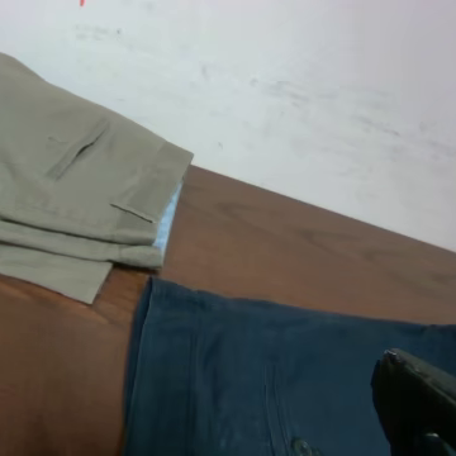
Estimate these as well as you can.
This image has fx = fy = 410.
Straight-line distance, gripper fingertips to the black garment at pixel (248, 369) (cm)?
24.2 centimeters
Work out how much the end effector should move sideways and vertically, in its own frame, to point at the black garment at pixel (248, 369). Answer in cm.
right by 5.3 centimeters, down by 16.6 centimeters
